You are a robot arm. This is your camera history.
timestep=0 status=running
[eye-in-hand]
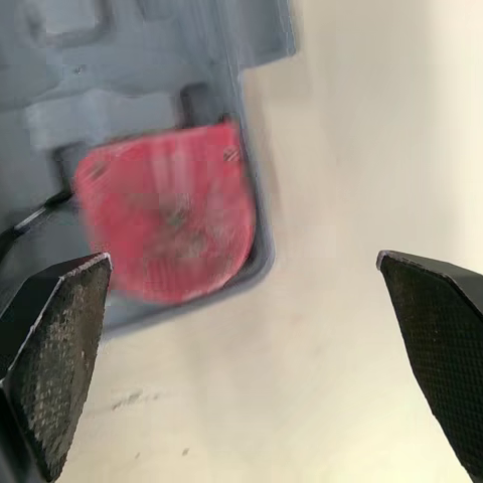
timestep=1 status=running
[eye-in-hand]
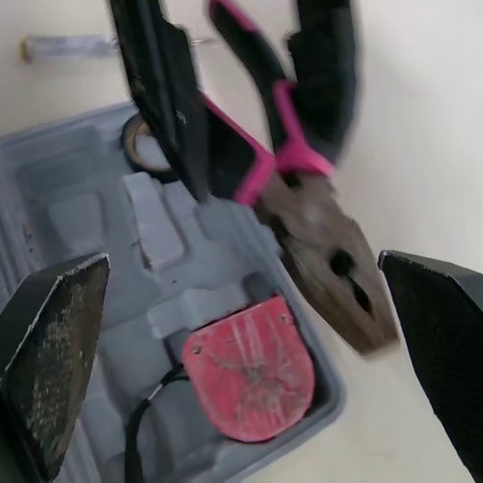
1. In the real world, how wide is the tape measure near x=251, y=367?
2.3 inches.
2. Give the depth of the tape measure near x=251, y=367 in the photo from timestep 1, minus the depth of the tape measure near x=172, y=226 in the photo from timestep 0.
1.8 inches.
